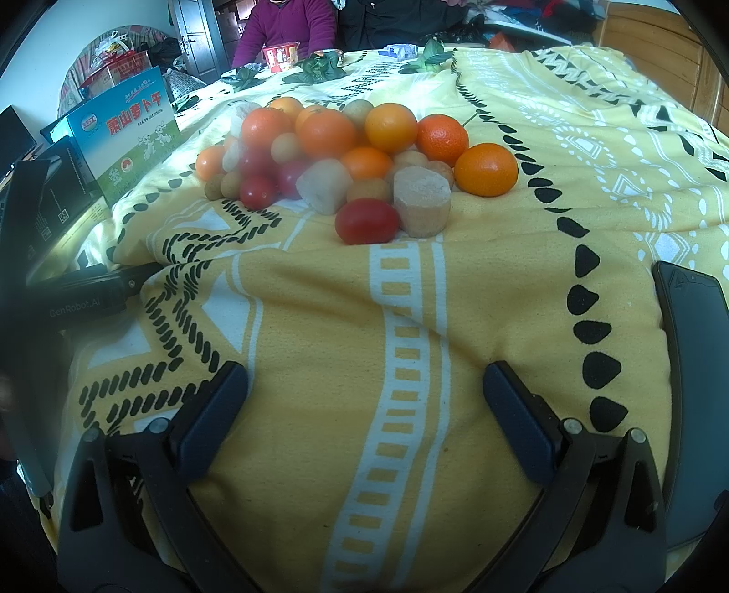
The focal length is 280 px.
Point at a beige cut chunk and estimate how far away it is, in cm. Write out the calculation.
Location: (422, 201)
Endpoints: (392, 202), (450, 202)
Span in pixels = 450 - 392 = 58 px
True span ≈ 2.9 cm
Distance = focal length * true span / span in pixels = 280 * 2.9 / 58 = 14.0 cm
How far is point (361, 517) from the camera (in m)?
0.06
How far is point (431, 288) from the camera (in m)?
0.10
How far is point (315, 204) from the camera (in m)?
0.17
